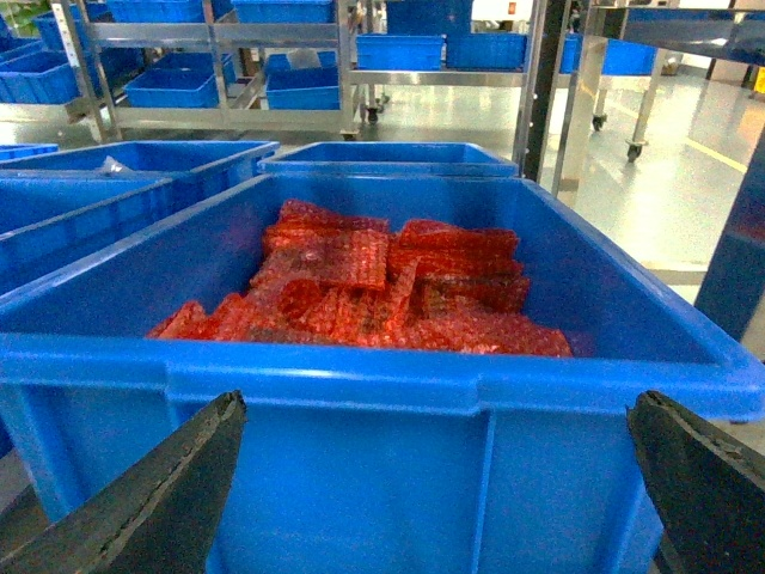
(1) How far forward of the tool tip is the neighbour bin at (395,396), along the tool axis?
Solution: Approximately 6.3 centimetres
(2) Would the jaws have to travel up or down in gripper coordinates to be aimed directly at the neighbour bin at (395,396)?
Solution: Down
